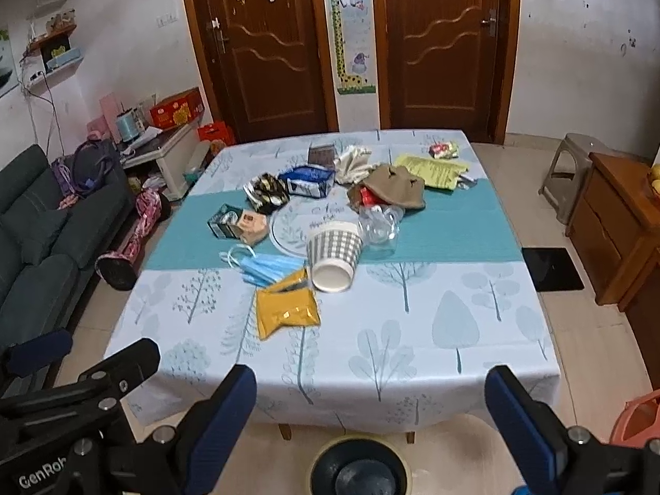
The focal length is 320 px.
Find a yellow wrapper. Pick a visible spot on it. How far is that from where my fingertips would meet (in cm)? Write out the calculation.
Where the fingertips would meet: pixel (373, 368), depth ≈ 12.9 cm
Yellow wrapper: pixel (281, 308), depth ≈ 38.8 cm
Ahead = object depth - fingertip depth = 38.8 - 12.9 = 25.9 cm
Right of the fingertips ≈ -11.3 cm
Down from the fingertips ≈ -0.2 cm
Total distance = √(ahead² + right² + down²) = √(25.9² + (-11.3)² + (-0.2)²) = 28.3 cm
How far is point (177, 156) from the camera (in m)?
1.685
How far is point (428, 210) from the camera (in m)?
0.526
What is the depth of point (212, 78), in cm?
170.0
